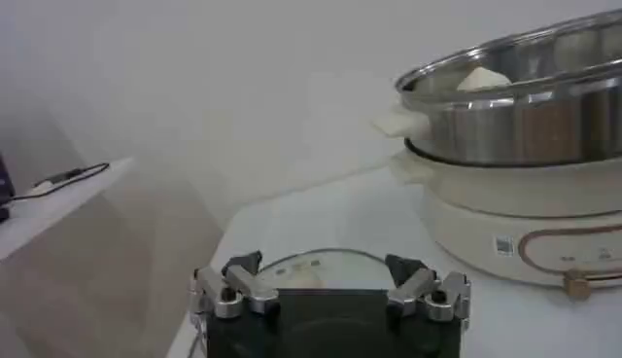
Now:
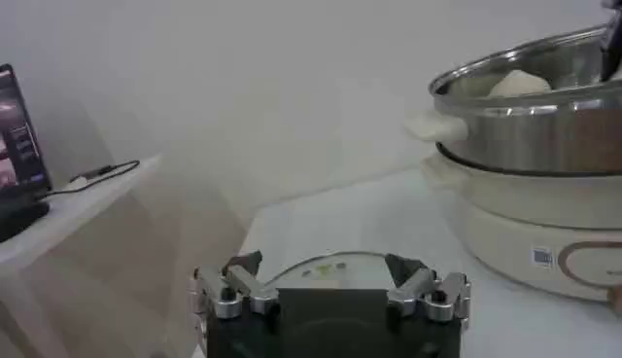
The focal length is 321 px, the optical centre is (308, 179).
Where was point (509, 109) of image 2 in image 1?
[470, 103]
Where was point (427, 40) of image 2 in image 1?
[397, 39]
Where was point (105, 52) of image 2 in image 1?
[70, 50]
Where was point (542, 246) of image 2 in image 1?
[504, 236]
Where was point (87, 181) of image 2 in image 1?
[53, 185]
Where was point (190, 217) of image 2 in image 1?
[166, 220]
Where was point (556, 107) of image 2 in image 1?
[513, 100]
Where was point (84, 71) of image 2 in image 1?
[47, 70]
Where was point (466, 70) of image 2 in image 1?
[431, 68]
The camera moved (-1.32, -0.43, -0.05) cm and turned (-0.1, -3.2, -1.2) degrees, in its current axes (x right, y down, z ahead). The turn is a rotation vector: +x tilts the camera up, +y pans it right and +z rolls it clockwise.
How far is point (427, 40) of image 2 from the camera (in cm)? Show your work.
In image 1: (397, 39)
Lens distortion: small
Without the rotation = (397, 39) rotated by (0.1, 3.2, 1.2) degrees = (420, 38)
Disparity in x = 420 - 427 = -7 px, too small to triangulate
Estimated depth ≈ 61.2 cm
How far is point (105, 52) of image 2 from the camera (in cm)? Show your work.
In image 1: (70, 50)
Lens distortion: small
Without the rotation = (70, 50) rotated by (0.1, 3.2, 1.2) degrees = (99, 50)
Disparity in x = 99 - 105 = -6 px, too small to triangulate
Estimated depth ≈ 69.8 cm
